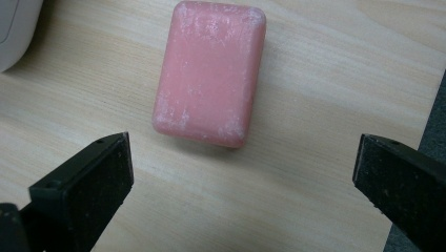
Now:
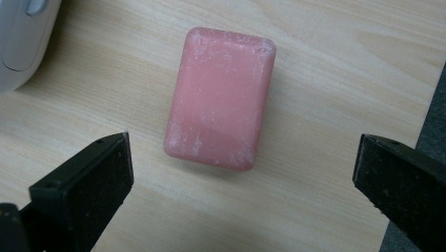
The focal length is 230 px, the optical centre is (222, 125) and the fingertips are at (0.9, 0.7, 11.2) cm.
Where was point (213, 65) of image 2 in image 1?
[199, 37]
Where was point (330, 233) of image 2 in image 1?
[332, 216]
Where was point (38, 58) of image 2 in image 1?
[25, 37]
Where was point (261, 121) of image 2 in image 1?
[251, 93]
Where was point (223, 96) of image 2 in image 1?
[210, 67]
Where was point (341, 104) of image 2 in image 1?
[341, 78]
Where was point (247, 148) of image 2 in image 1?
[236, 120]
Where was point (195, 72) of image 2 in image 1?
[181, 45]
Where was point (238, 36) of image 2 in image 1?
[225, 6]
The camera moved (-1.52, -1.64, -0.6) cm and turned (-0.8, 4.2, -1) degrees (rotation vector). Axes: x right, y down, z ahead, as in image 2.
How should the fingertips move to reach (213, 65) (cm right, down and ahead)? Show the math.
Match in image 1: (199, 37)
Lens distortion: small
Corrected for the turn = (199, 37) rotated by (0.8, -4.2, 1) degrees = (183, 32)
Disparity in y = 32 - 65 = -33 px
Pixels from centre = 32 - 125 = -93 px
Depth = (focal length * move down - pixels from centre * move ahead) / disparity = (230 * (-1.64) - (-93) * (-0.6)) / (-33) = (-377.2 - 55.8) / (-33) = -433 / (-33) = 13.1 cm
Right of the camera = (x - centre x) * depth / focal length = (213 - 222) * 13.1 / 230 = -0.5 cm
Down from the camera = (y - centre y) * depth / focal length = (65 - 125) * 13.1 / 230 = -3.4 cm
Offset = (right, down, depth) - fingertips = (-0.5, -3.4, 13.1) - (0.9, 0.7, 11.2) = (-1.4, -4.1, 1.9) cm
Between the fingers? no
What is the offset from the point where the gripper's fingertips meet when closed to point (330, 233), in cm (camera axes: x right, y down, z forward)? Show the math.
Match in image 1: (332, 216)
Lens distortion: small
Corrected for the turn = (332, 216) rotated by (0.8, -4.2, 1) degrees = (310, 211)
Disparity in y = 211 - 233 = -22 px
Pixels from centre = 211 - 125 = 86 px
Depth = (focal length * move down - pixels from centre * move ahead) / disparity = (230 * (-1.64) - 86 * (-0.6)) / (-22) = (-377.2 - (-51.6)) / (-22) = -325.6 / (-22) = 14.8 cm
Right of the camera: about 7.1 cm
Down from the camera: about 7.0 cm
Offset = (right, down, depth) - fingertips = (7.1, 7.0, 14.8) - (0.9, 0.7, 11.2) = (6.2, 6.3, 3.6) cm
Between the fingers? no
